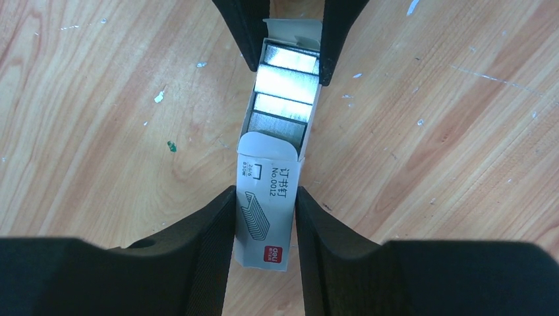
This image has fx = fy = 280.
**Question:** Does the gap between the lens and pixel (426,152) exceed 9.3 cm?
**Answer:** yes

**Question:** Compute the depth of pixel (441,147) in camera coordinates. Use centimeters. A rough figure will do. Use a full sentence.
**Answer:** From where the picture was taken, pixel (441,147) is about 15 cm away.

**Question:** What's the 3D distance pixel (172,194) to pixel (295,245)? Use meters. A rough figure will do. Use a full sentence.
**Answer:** The estimated distance from pixel (295,245) to pixel (172,194) is 0.07 m.

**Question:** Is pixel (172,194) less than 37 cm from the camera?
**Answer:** yes

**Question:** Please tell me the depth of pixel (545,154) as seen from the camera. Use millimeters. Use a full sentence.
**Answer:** Pixel (545,154) is at a depth of 146 mm.

